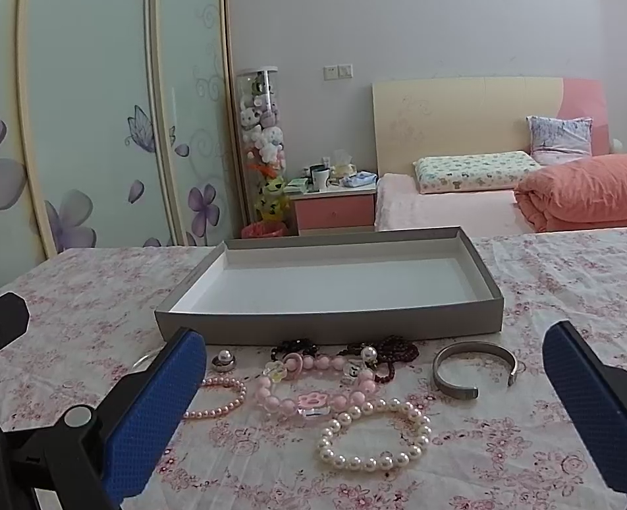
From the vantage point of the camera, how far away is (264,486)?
0.218 meters

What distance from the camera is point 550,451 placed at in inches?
7.78

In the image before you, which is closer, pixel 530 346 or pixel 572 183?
pixel 530 346

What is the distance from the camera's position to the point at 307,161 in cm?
246.2

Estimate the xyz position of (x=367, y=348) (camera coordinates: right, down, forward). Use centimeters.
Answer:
(4.2, 7.6, 32.0)

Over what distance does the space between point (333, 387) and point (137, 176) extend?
1502 mm

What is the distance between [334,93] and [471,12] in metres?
0.981

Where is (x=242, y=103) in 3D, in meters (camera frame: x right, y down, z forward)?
(-0.434, -0.870, 2.238)

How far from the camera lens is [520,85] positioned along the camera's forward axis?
6.575 ft

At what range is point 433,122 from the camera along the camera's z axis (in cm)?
217.6

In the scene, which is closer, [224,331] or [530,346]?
[530,346]

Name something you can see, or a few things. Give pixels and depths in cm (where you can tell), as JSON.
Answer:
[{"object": "chunky pink bead bracelet", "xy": [311, 400]}, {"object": "shallow grey box tray", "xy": [330, 320], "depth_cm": 34.3}, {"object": "silver cuff", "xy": [474, 369], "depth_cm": 29.2}, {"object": "small pink pearl bracelet", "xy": [218, 397]}, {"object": "pearl ring", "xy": [222, 362]}, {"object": "white pearl bracelet", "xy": [374, 435]}]

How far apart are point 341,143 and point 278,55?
676mm

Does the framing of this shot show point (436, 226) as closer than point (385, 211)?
Yes

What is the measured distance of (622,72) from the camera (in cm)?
186.0

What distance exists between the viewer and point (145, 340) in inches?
15.48

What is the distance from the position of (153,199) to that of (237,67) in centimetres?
116.6

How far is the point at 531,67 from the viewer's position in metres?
2.003
